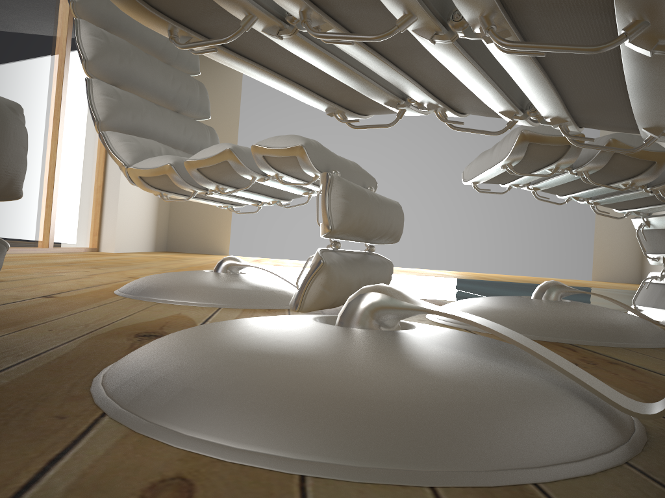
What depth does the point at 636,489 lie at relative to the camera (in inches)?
14.9

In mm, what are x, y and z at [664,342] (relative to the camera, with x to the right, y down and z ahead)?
(658, 220, 1142)

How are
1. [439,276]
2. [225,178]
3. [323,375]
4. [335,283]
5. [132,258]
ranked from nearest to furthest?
[323,375] < [335,283] < [225,178] < [132,258] < [439,276]

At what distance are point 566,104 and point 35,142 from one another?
3.54 m

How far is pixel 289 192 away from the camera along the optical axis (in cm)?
159

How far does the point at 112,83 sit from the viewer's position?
4.98ft

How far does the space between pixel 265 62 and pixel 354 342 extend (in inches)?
13.4

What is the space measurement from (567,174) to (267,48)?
865mm

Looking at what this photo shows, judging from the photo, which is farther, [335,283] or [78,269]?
[78,269]

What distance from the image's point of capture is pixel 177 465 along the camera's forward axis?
364mm

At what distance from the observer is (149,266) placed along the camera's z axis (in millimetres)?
2936

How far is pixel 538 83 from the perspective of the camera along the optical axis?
54 centimetres

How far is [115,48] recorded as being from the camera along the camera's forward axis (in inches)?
57.4

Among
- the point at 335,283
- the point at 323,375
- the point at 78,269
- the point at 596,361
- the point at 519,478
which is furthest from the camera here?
the point at 78,269

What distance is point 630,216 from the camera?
24.1 feet

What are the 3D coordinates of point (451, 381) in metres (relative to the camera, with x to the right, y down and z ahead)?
(0.09, 0.12, 0.45)

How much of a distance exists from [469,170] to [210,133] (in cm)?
81

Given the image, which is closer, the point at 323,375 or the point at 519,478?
the point at 519,478

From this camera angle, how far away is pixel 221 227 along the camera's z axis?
272 inches

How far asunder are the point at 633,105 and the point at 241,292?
0.96 metres

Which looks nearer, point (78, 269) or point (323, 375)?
point (323, 375)

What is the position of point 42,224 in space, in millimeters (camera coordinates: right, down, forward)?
(-1847, -49, 3666)

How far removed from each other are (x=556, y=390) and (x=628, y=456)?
7 centimetres
